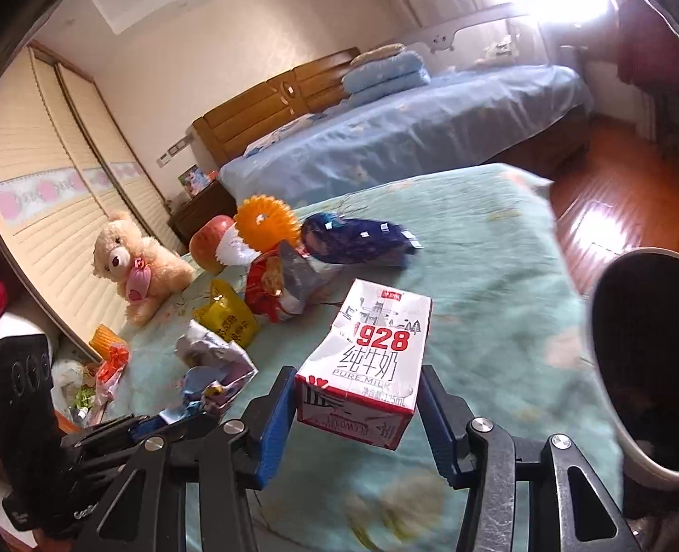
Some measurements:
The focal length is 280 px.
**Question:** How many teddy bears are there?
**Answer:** There is one teddy bear.

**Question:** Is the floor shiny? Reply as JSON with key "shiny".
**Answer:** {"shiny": true}

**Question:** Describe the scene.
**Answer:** A gripper holds a white and red milk carton above a surface covered with a pale green floral cloth. Snack packets, an apple, a spiky orange object and a plush toy are spread out behind it. A bed with blue bedding stands in the background of the room.

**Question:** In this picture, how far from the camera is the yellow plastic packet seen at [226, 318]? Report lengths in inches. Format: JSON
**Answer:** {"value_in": 9.6}

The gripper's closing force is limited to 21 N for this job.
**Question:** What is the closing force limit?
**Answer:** 21 N.

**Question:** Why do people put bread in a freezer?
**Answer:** Freezing bread slows staling and mold, so it keeps for longer.

